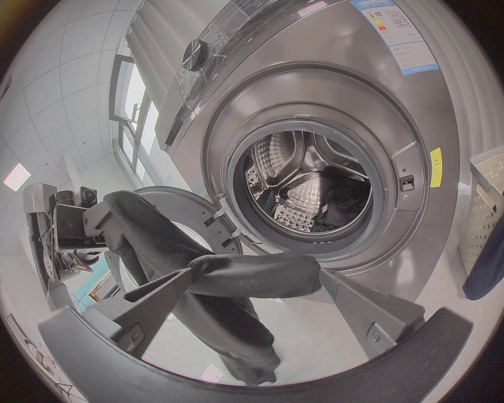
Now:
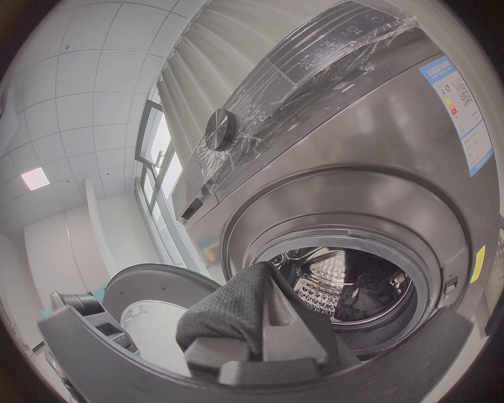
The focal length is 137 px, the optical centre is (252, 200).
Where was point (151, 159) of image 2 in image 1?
[127, 115]
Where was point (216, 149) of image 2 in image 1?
[191, 69]
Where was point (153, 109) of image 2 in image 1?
[123, 62]
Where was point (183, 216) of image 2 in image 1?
[167, 142]
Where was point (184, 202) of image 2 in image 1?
[166, 127]
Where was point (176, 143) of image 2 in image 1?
[151, 89]
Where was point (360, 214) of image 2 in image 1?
[303, 102]
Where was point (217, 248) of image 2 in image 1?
[198, 162]
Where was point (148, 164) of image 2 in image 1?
[124, 122]
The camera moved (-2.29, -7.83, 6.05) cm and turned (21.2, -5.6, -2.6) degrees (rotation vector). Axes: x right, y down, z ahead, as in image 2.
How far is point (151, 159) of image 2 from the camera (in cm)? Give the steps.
Same point in image 1: (127, 115)
Lens distortion: too large to triangulate
Depth ≈ 244.7 cm
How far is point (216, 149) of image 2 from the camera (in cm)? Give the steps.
Same point in image 1: (191, 69)
Lens distortion: too large to triangulate
Depth ≈ 17.2 cm
